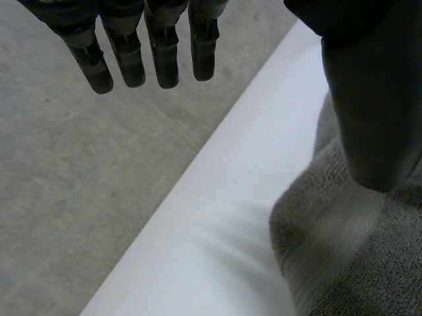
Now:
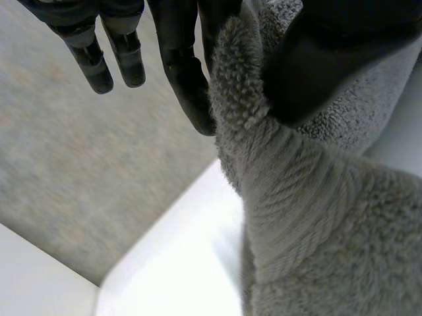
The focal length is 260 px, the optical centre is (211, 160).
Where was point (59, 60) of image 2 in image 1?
out of view
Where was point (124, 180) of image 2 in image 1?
[62, 232]
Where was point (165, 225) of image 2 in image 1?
[119, 279]
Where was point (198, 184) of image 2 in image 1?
[153, 224]
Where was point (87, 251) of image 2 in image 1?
out of view
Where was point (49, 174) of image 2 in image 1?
out of view
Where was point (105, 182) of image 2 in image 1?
[37, 239]
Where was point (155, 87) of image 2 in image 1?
[91, 120]
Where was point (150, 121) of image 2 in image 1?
[88, 159]
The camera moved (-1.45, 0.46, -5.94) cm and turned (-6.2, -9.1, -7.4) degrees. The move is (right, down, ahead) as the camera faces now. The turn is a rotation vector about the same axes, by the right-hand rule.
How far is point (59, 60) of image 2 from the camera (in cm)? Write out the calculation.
In image 1: out of view, so can't triangulate
Estimated depth ≈ 55.6 cm
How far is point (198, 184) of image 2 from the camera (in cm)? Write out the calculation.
In image 1: (153, 224)
Lens distortion: small
With the camera's turn undone = (153, 224) rotated by (6.2, 9.1, 7.4) degrees = (190, 189)
Shift in x = 190 - 198 = -8 px, too small to triangulate
Estimated depth ≈ 65.0 cm
